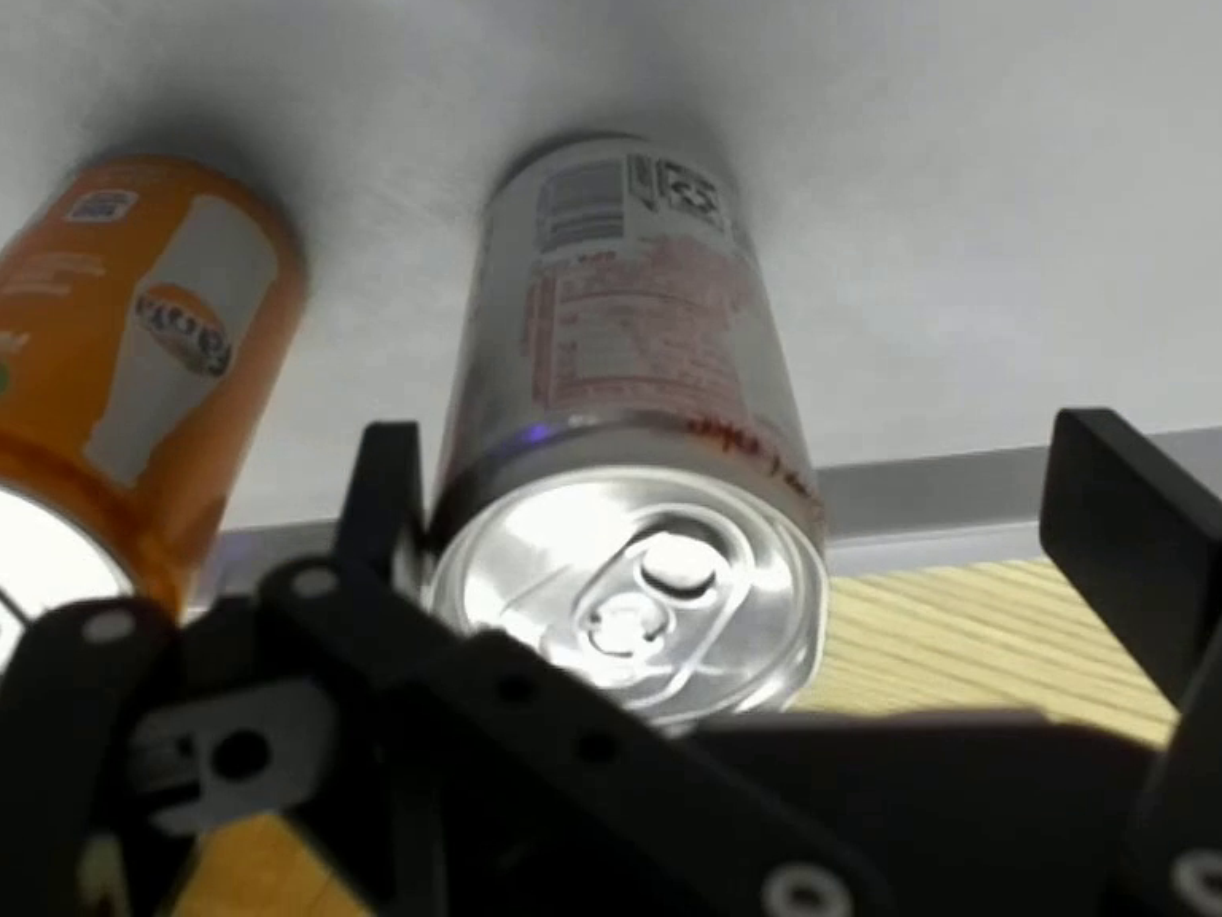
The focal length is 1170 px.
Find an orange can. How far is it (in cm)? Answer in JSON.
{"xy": [15, 489], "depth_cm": 15.0}
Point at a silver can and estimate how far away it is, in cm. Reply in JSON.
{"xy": [629, 513], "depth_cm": 14.7}
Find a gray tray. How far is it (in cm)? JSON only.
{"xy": [1074, 19], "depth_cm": 21.3}
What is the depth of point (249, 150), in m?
0.236
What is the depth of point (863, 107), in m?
0.223
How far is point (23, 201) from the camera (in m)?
0.245
